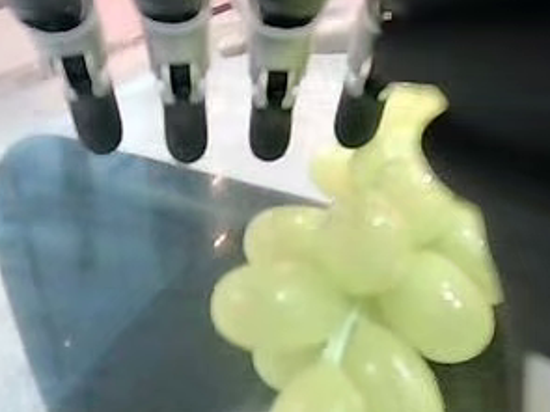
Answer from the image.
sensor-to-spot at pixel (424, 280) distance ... 0.165m
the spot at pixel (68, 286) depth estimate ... 0.197m
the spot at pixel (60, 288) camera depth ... 0.196m
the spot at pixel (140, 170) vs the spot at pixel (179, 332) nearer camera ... the spot at pixel (179, 332)
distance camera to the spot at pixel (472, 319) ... 0.161m
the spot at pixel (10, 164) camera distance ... 0.257m
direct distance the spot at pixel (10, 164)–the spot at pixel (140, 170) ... 0.060m
